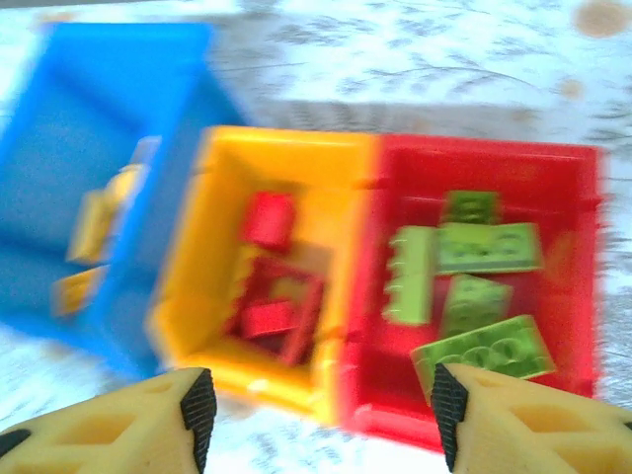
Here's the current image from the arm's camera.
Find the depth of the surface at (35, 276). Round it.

Looks like 31 cm.

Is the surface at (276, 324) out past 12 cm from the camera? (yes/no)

yes

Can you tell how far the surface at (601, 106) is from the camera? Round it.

Roughly 28 cm.

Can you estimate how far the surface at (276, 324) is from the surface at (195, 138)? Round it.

Just about 14 cm.

